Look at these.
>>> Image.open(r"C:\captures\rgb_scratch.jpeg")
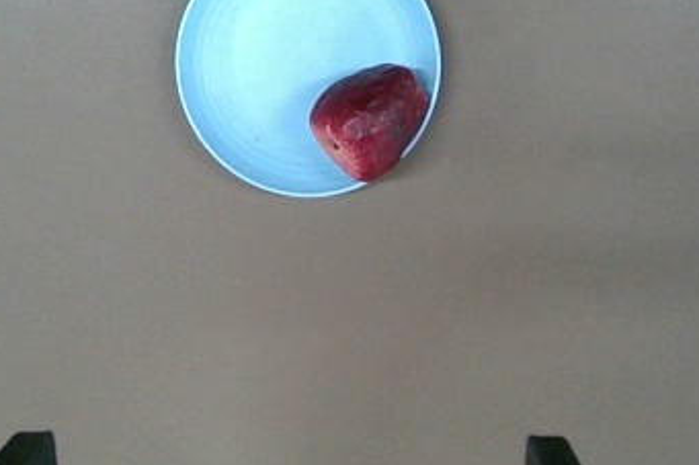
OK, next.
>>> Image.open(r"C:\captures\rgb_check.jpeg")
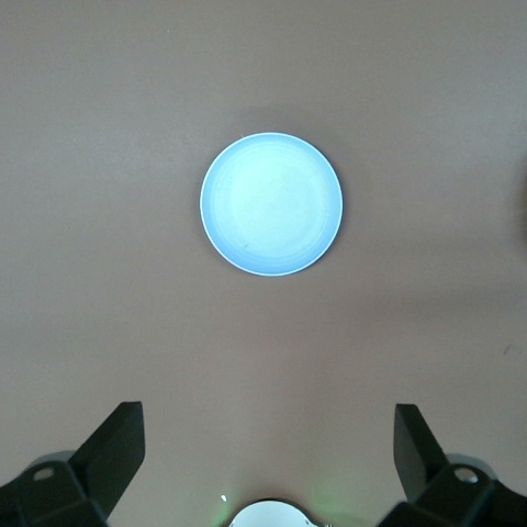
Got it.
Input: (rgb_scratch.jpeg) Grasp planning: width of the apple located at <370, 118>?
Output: 8.7 cm
